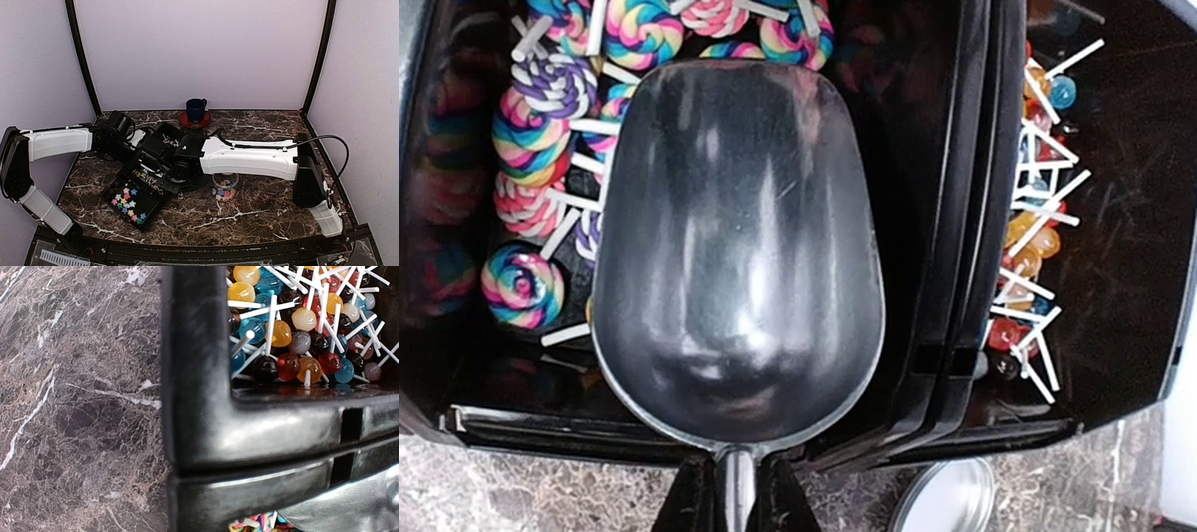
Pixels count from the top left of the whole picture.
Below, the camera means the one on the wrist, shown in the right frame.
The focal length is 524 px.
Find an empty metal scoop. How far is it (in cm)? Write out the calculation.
Position in the image: (740, 257)
Opposite edges: (592, 319), (884, 319)
Span in pixels = 884 - 592 = 292 px
Actual span ≈ 5.7 cm
Depth = focal length * actual span / span in pixels = 524 * 5.7 / 292 = 10.2 cm
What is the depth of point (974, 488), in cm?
28.6
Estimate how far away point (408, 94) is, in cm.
7.9
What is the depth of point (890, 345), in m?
0.11
